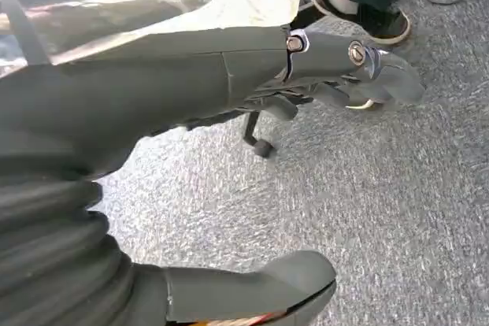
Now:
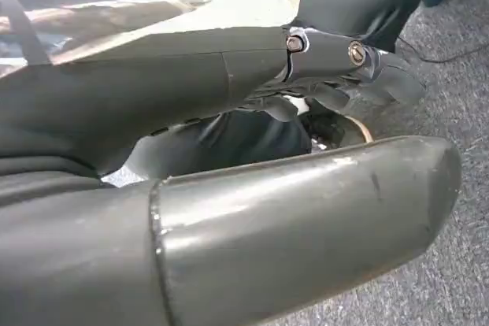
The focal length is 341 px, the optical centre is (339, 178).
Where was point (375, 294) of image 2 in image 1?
[377, 236]
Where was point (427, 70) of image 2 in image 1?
[433, 13]
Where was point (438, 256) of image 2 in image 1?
[441, 198]
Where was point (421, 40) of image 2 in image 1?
out of view
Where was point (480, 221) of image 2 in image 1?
[483, 163]
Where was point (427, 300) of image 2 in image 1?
[428, 240]
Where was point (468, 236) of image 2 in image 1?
[471, 178]
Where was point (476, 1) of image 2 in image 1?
out of view
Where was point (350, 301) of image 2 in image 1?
[352, 243]
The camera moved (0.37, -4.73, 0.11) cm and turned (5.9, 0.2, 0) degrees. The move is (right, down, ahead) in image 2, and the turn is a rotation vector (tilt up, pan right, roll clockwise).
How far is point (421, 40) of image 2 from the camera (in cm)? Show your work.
Match in image 1: out of view, so can't triangulate
Estimated depth ≈ 102.7 cm
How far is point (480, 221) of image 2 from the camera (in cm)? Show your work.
Match in image 1: (483, 163)
Lens distortion: small
Corrected for the turn = (483, 163) rotated by (-5.9, -0.2, 0) degrees = (482, 198)
Parallax in y = 198 - 221 = -23 px
Pixels from centre = 198 - 178 = 20 px
Depth = (focal length · move down - pixels from centre · move ahead) / parallax = (341 · (-4.73) - 20 · 0.11) / (-23) = (-1612.93 - 2.2) / (-23) = -1615.13 / (-23) = 70.2 cm
